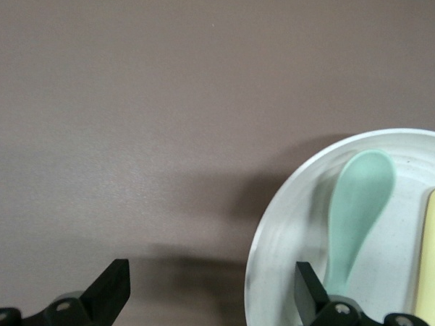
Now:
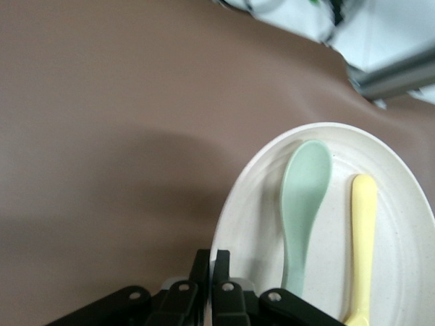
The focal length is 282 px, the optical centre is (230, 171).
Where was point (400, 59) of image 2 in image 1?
out of view
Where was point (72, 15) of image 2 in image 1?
out of view
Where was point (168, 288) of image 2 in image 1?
on the gripper
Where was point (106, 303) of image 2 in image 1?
on the gripper
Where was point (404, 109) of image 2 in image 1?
out of view
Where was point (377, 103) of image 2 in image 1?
out of view
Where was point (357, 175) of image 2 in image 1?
moved
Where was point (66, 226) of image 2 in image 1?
out of view
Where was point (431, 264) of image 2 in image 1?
out of view
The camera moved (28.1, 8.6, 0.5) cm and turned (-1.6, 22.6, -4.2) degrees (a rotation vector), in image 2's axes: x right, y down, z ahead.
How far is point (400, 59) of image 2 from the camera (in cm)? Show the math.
Match in image 1: out of view, so can't triangulate
Estimated depth: about 35.6 cm
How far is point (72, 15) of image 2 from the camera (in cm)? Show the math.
Match in image 1: out of view, so can't triangulate
Estimated depth: about 26.9 cm
